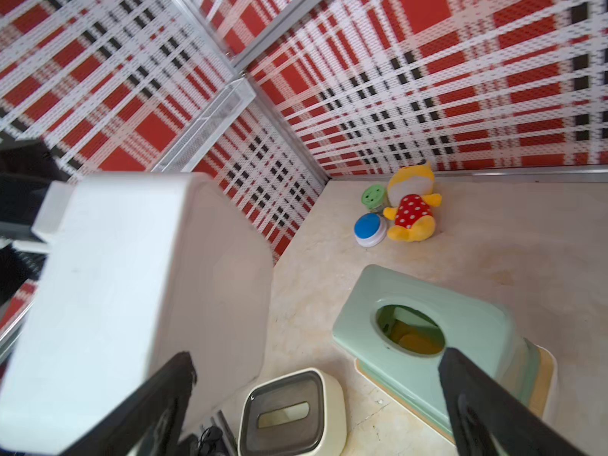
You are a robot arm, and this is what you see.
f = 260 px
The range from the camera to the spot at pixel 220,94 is 72.4 cm.
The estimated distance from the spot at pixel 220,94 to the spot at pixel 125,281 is 72.9 cm.
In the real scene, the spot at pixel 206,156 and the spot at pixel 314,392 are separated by 63.2 cm, point to point.
